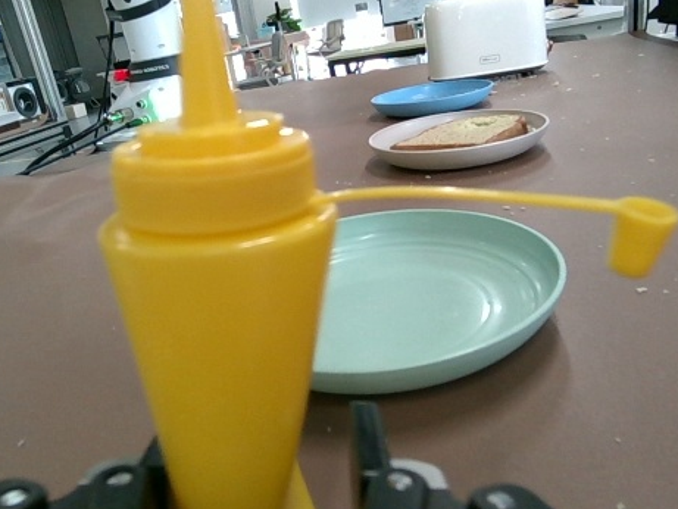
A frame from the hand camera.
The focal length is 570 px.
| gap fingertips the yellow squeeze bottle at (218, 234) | 10.2 cm |
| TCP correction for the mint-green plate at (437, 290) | 8.5 cm right, 0.1 cm up |
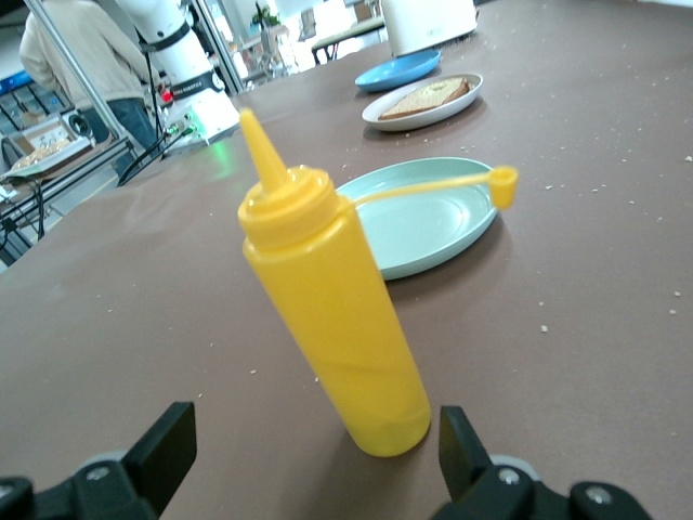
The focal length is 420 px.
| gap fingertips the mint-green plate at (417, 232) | 24.9 cm |
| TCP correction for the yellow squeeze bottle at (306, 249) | 0.4 cm left, 6.5 cm up |
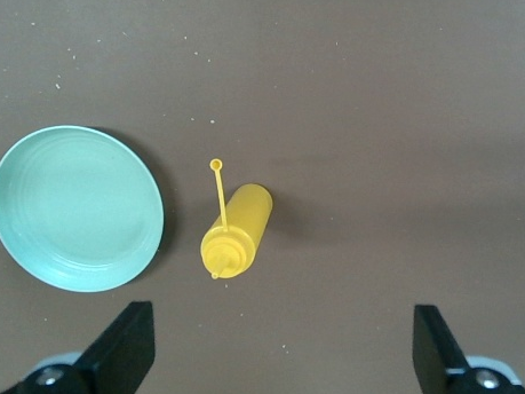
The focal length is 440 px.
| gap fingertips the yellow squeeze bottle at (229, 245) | 21.7 cm |
